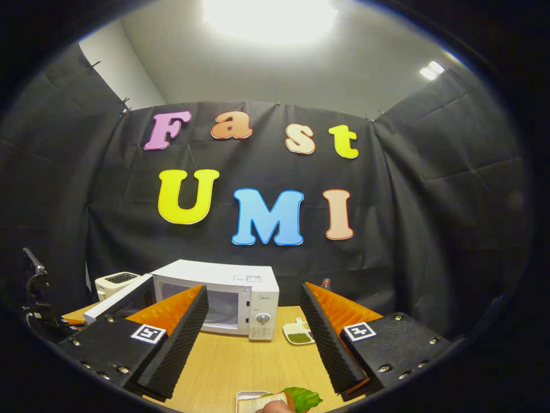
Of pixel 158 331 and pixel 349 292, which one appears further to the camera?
pixel 349 292

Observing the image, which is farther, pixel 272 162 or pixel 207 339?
pixel 272 162

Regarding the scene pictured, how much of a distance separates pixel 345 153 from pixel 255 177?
581 millimetres

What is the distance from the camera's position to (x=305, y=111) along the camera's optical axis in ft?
3.552

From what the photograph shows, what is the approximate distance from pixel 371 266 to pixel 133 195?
136.8 centimetres

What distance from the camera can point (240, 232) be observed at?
0.833m

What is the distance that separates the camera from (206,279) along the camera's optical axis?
48.1 centimetres

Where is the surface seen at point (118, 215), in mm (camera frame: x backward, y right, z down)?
(-728, -841, 54)

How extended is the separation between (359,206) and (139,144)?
1356mm

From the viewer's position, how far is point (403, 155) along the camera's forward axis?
0.865 metres

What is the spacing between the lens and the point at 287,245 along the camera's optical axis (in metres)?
0.855

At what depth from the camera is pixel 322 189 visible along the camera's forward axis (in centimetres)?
95.1

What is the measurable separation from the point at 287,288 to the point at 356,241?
0.452 m

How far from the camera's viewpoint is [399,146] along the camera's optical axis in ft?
2.895

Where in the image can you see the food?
(298, 398)

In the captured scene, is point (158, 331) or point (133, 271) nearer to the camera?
point (158, 331)

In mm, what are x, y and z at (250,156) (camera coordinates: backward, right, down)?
(-934, -124, -302)

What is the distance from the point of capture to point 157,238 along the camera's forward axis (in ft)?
2.471
